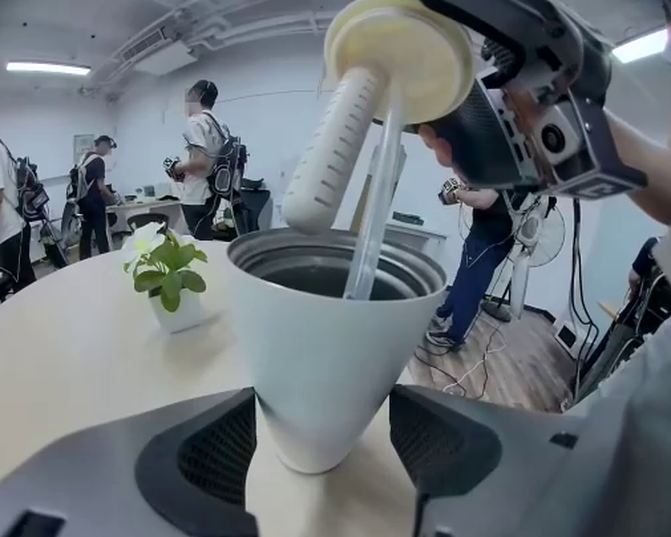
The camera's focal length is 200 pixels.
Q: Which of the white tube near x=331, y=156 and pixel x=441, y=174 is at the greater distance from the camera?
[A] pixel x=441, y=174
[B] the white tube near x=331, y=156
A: A
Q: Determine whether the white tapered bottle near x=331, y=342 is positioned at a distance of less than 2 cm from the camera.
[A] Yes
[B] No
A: B
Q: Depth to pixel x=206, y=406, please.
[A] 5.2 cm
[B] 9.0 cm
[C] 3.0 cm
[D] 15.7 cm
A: A
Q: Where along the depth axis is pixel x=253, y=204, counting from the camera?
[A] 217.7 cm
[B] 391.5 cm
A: A
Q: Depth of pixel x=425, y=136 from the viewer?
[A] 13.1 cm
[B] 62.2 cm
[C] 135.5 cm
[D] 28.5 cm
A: A
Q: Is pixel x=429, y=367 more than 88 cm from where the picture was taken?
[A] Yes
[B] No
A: A
